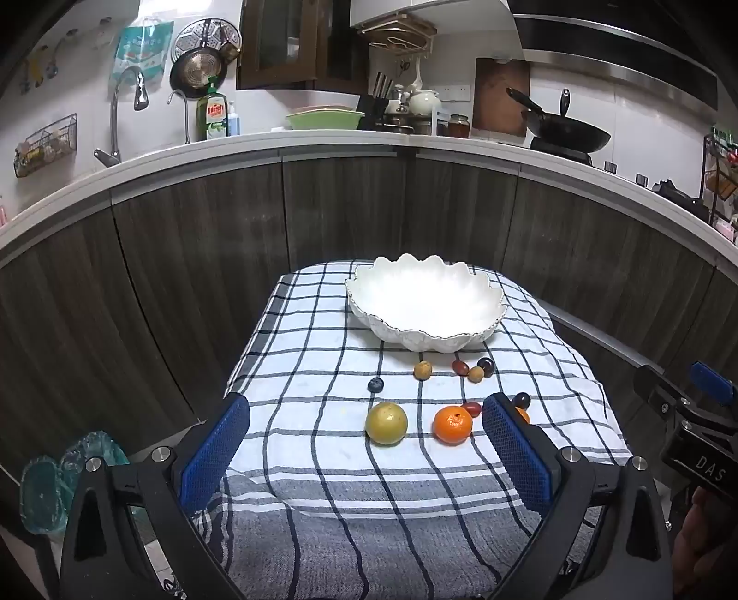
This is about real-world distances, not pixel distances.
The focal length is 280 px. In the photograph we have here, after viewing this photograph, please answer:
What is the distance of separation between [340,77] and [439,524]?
1.67 metres

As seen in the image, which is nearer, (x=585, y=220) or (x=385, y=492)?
(x=385, y=492)

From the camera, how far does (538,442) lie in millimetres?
70

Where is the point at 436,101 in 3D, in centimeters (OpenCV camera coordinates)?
(33.2, -98.2, 101.0)

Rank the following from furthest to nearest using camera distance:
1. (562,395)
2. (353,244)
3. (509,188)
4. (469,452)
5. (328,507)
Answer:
(353,244) → (509,188) → (562,395) → (469,452) → (328,507)

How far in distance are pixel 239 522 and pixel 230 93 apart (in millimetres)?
1275

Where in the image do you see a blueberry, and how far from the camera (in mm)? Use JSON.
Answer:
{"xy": [375, 385], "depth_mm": 367}

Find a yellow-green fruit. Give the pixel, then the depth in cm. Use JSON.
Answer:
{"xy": [386, 423], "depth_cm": 28.6}

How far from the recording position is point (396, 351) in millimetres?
443

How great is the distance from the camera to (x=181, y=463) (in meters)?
0.06

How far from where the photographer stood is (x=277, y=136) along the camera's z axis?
516 millimetres

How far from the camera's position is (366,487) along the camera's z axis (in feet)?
0.83

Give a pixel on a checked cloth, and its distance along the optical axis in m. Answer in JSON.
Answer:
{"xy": [322, 460], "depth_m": 0.279}

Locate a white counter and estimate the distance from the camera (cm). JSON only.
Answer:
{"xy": [322, 139], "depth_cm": 59.2}

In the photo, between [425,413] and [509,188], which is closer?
[425,413]

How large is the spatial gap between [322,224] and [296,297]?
271mm

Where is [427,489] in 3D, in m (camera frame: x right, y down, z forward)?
(0.065, 0.183, 0.249)

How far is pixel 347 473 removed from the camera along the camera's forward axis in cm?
26.8

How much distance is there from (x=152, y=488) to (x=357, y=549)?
252 mm

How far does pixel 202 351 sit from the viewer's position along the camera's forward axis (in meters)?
0.64

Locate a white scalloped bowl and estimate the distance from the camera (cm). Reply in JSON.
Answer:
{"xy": [427, 300], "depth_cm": 56.5}

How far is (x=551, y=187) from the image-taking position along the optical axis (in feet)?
1.75

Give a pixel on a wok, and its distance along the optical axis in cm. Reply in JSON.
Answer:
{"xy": [567, 131], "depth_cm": 54.1}
